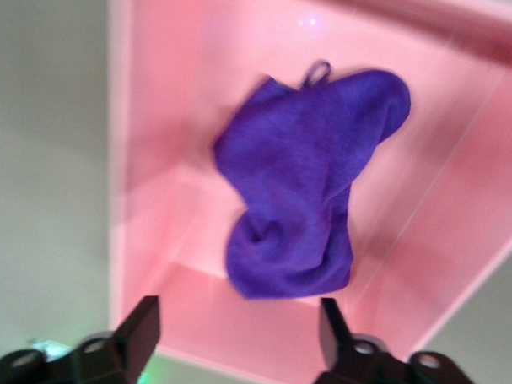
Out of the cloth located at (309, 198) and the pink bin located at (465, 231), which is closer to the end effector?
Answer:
The cloth.
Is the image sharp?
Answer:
Not very, it's somewhat blurry.
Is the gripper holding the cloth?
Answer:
No, the gripper isn't holding the cloth.
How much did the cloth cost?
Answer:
Can't tell from the photo.
